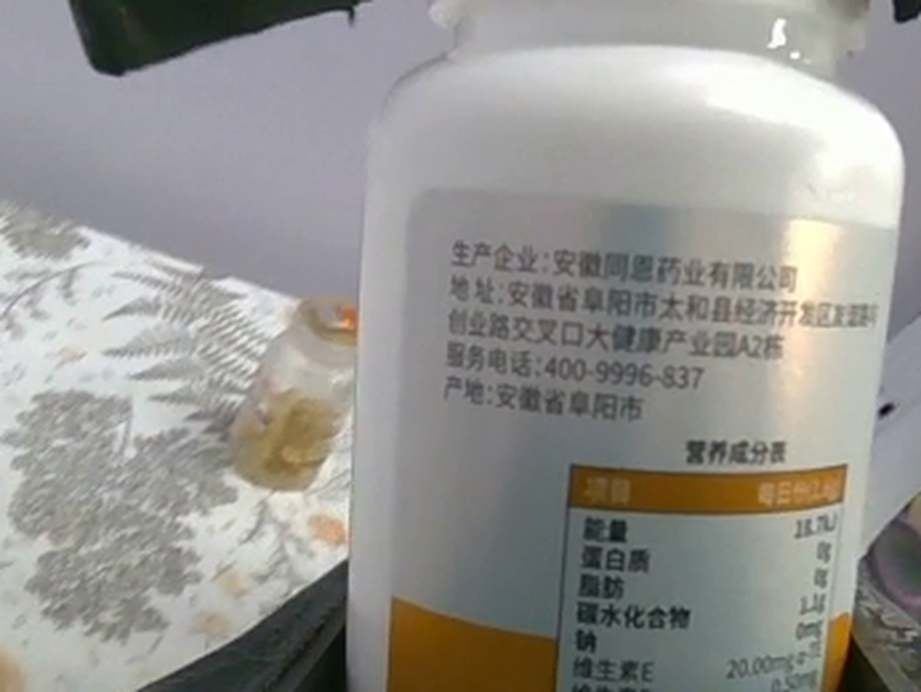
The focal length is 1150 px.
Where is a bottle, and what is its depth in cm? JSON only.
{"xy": [629, 395], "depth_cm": 9.0}
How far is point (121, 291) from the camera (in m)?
0.645
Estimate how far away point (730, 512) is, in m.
0.093
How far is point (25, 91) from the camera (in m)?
0.655
